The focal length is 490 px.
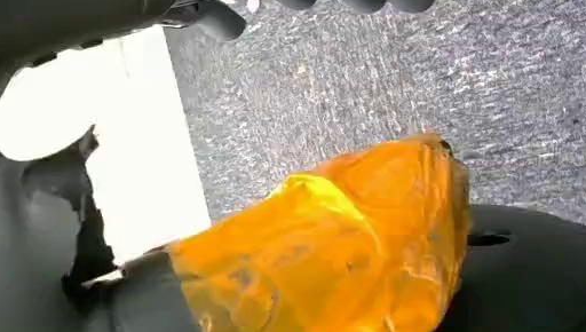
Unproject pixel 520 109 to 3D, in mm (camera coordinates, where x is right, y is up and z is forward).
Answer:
(215, 54, 456)

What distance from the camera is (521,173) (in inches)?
18.60

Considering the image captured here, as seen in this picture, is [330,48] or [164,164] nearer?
[330,48]

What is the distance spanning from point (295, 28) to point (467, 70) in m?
0.259

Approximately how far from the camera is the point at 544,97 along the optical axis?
1.433 ft

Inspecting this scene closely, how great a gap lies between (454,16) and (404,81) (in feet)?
0.308

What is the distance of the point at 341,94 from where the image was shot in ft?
2.037

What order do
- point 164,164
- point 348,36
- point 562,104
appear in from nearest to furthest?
point 562,104, point 348,36, point 164,164

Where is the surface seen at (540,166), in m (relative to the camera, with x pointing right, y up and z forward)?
(0.234, -0.001, 0.456)

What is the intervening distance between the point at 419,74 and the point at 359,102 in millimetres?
93

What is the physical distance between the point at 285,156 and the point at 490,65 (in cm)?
34.5

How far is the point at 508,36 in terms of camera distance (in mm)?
445

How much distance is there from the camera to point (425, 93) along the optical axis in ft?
1.740

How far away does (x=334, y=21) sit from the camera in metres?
0.602

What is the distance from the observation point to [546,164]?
45.1cm

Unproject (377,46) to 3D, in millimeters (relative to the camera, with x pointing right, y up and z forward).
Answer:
(98, 140, 564)

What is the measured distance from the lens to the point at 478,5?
457 millimetres

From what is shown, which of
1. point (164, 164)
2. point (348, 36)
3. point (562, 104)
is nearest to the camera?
point (562, 104)

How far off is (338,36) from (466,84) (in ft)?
0.598

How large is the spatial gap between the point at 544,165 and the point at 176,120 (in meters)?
0.715

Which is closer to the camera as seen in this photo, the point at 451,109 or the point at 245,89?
the point at 451,109

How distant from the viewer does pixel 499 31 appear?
45.0cm

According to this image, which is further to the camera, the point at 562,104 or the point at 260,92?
the point at 260,92
